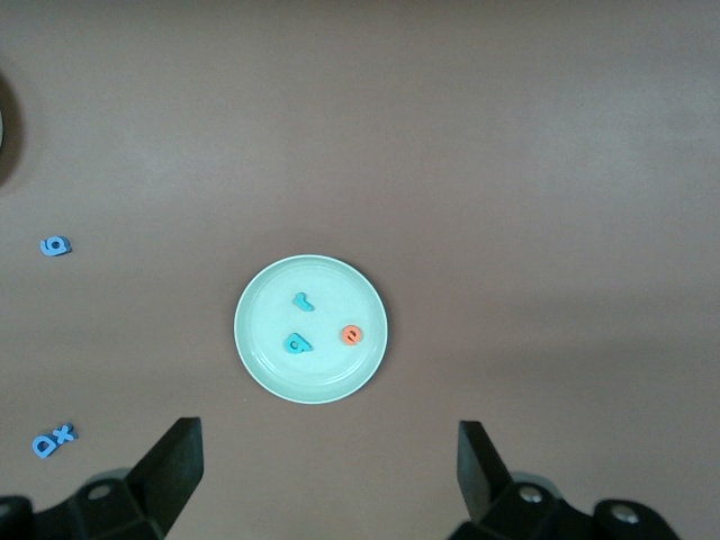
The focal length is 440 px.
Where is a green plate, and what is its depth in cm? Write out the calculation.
Pixel: (296, 308)
Edge pixels: (234, 329), (387, 329)
Span in the image = 387 - 234 = 153 px
Real span ≈ 19.9 cm
Distance = focal length · real span / span in the image = 440 · 19.9 / 153 = 57.2 cm
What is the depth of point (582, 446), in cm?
59.8
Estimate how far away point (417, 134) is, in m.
0.55
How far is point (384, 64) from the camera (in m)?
0.54
